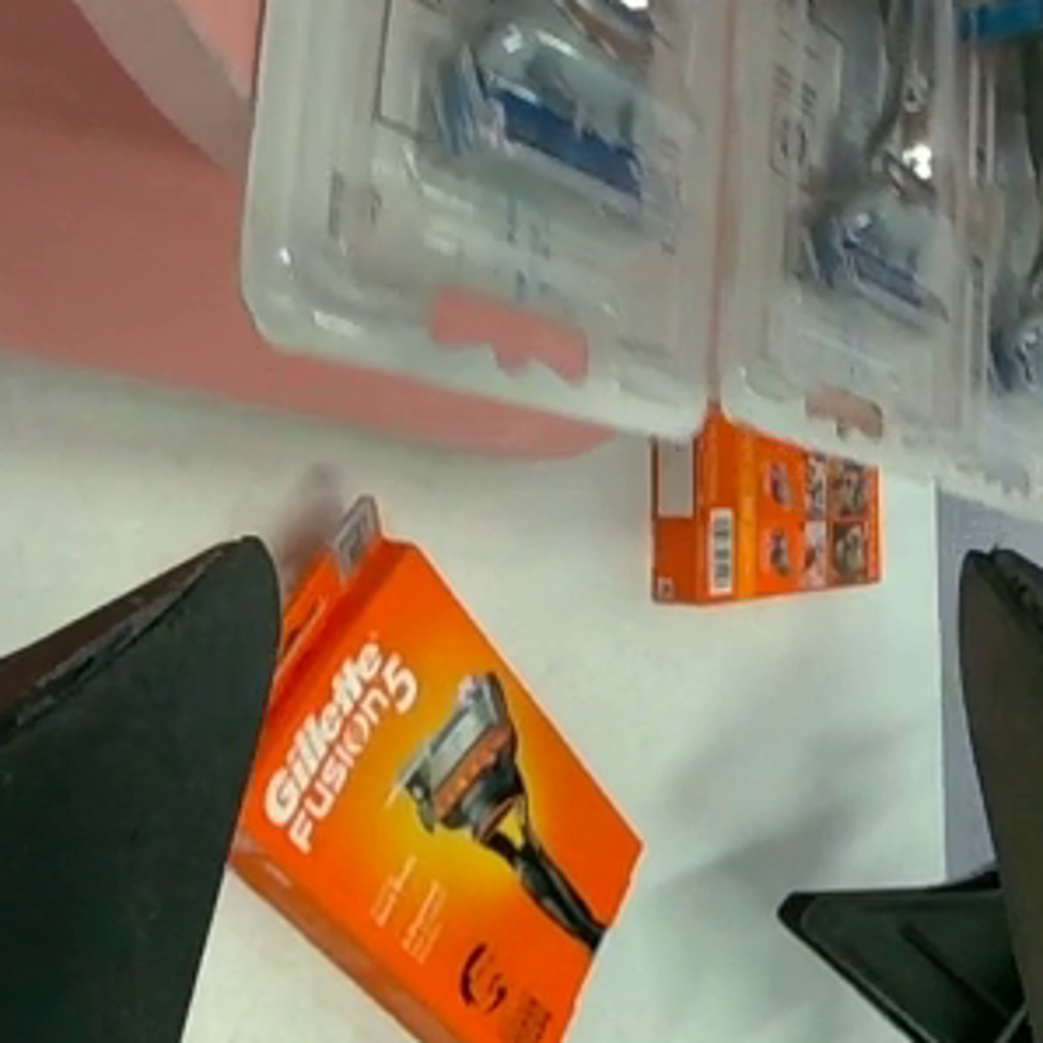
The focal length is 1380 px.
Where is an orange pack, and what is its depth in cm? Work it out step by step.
Location: (421, 824)
Edge pixels: (316, 939), (533, 702)
Size in the image = √((533 - 316)² + (939 - 702)²) = 321 px
Actual size ≈ 10.4 cm
Depth = focal length · actual size / size in the image = 1380 · 10.4 / 321 = 44.7 cm
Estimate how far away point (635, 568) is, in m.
0.567
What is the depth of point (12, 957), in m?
0.090
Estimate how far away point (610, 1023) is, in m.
0.540
